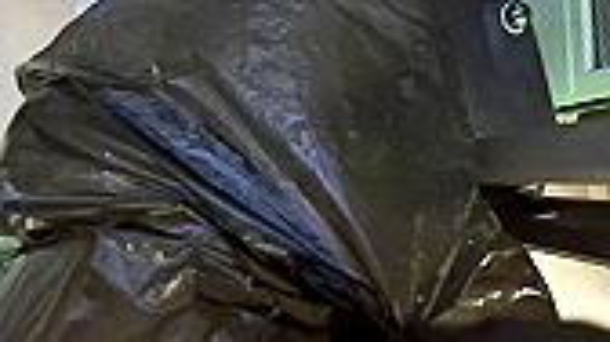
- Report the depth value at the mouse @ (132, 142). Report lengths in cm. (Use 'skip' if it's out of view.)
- skip
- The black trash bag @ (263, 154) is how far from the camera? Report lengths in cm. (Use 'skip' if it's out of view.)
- Roughly 12.3 cm.
